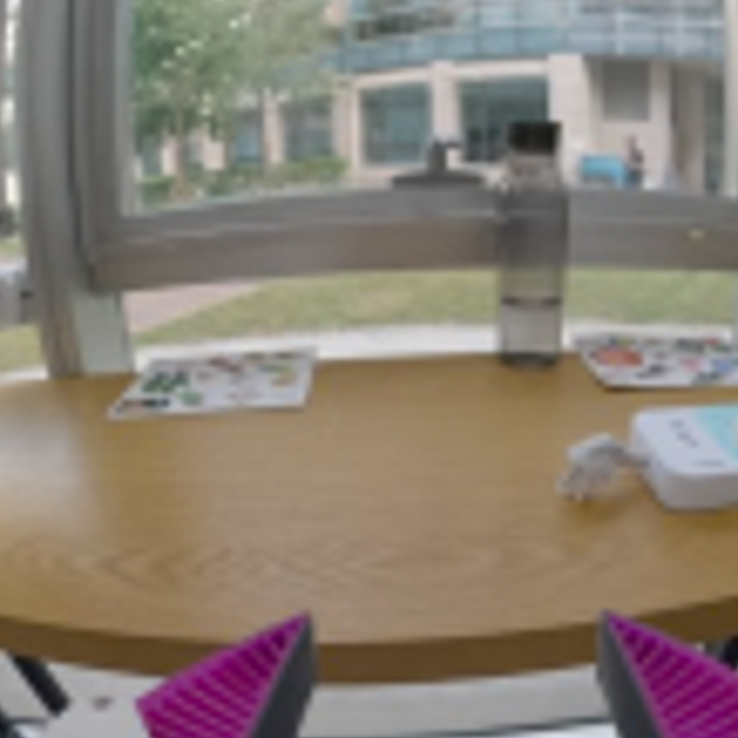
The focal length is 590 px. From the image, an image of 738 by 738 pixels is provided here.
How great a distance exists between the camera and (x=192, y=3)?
625 mm

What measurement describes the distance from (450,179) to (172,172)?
35.5 centimetres

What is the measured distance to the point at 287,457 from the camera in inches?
18.59

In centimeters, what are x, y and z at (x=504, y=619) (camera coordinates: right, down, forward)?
(6.9, 13.3, 28.9)

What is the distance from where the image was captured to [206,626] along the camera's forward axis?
301 mm

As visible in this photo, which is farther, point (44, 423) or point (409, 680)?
point (44, 423)

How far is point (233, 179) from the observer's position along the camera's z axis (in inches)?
27.96

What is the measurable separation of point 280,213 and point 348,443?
13.20 inches

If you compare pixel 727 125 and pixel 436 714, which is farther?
pixel 436 714

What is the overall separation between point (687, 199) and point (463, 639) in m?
0.62

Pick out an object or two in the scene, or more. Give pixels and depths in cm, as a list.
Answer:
- long curved wooden counter (369, 504): 40.2 cm
- tall grey bottle-like container (531, 260): 55.4 cm

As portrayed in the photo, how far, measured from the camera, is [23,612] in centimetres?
30.7

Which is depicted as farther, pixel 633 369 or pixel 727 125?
pixel 727 125

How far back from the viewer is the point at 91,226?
26.95 inches

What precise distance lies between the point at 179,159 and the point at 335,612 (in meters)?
0.61

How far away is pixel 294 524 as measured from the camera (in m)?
0.39

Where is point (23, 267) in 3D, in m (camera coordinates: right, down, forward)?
(-0.456, -0.134, 0.669)

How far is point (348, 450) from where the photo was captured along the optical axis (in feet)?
1.56
